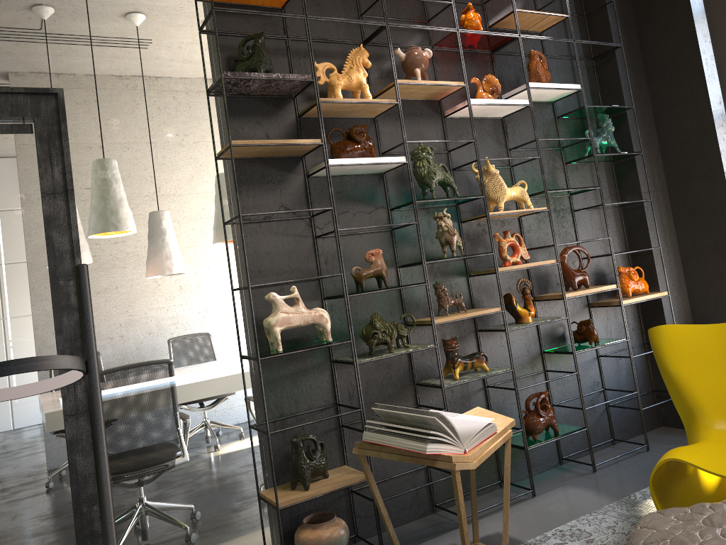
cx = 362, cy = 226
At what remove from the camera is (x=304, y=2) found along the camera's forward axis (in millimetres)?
3281

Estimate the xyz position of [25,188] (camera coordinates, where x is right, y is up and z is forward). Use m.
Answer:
(-1.53, 0.18, 2.85)

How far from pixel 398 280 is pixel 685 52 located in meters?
2.71

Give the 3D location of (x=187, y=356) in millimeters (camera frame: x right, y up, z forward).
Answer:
(-855, -631, 3056)

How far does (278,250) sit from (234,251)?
0.23 metres

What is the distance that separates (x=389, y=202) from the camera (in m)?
3.66

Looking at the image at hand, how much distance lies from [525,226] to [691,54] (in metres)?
1.74

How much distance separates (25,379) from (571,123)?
12.3 feet

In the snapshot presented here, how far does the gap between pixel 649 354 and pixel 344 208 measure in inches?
103

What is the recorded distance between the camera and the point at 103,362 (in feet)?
9.43

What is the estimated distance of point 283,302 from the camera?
3084mm

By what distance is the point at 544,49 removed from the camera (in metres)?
4.49

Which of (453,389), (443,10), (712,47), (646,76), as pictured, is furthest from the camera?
(646,76)

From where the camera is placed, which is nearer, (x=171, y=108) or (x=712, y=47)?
(x=171, y=108)

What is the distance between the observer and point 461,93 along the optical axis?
4060 mm

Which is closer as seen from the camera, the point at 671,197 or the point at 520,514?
the point at 520,514

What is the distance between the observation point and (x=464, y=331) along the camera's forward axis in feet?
12.4

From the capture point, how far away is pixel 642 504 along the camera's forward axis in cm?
319

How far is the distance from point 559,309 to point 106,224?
9.39 feet

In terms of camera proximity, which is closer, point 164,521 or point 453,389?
point 164,521

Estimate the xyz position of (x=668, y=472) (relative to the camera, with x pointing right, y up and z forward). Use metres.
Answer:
(1.37, -1.10, 2.81)

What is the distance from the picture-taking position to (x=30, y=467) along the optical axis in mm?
2701

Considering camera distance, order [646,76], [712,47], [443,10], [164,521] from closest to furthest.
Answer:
[164,521]
[443,10]
[712,47]
[646,76]
